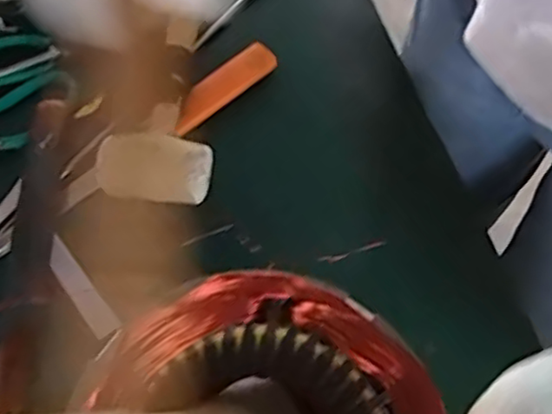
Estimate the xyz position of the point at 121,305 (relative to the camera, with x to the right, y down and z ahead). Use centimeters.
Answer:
(-10.3, 6.6, 43.4)

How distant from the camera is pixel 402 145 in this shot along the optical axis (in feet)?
1.97

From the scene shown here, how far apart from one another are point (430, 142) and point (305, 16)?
161 mm

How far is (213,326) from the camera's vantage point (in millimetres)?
250

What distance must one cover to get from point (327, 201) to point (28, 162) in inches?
10.20

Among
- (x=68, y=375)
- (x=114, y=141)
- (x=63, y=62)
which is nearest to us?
(x=68, y=375)

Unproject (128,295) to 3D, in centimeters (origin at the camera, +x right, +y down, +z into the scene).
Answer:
(-9.9, 6.0, 44.0)

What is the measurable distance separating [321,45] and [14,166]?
26.7 cm

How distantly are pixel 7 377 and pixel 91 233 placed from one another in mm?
110

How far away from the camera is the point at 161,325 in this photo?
0.25m

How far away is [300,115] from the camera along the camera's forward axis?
0.57 meters

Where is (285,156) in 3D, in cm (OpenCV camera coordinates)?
(0.8, -4.4, 57.7)

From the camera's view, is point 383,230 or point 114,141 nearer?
point 114,141

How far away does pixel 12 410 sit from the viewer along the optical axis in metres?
0.39

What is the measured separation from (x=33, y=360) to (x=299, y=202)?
27.2 cm

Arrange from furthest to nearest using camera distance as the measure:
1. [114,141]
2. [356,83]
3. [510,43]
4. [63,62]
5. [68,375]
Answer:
[356,83]
[63,62]
[114,141]
[68,375]
[510,43]

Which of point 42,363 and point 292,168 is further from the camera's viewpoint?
point 292,168

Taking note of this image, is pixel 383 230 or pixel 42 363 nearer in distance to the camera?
pixel 42 363

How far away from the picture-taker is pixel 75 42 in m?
0.53

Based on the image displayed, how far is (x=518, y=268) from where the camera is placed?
1.934 feet

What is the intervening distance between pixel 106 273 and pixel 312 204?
21.7 cm

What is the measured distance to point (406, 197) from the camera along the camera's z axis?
604 millimetres

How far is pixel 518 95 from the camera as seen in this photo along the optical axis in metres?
0.38
